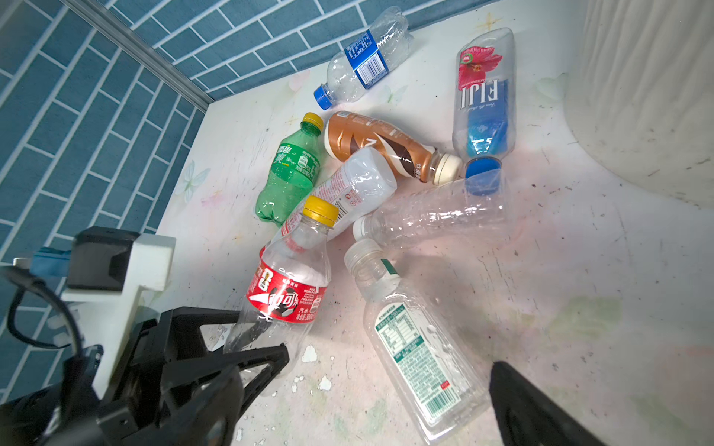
Poking the white bottle near (442, 389) so it drifts toward the yellow cap near (321, 211): right or left side, as the camera sees it? Answer: right
Which way, left or right in the camera view, would the white bottle near (442, 389) need to slide to close the horizontal gap with the yellow cap near (321, 211)? Answer: left
